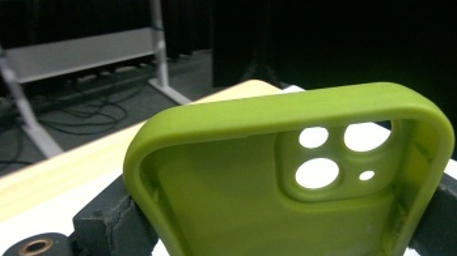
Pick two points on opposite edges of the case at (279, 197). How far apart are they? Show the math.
Physical span: about 7.6 cm
Opposite edges: (132, 197), (431, 197)
Span in the image = 431 - 132 = 299 px
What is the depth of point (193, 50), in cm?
228.0
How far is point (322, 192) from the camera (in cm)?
8.5
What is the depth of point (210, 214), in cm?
8.3
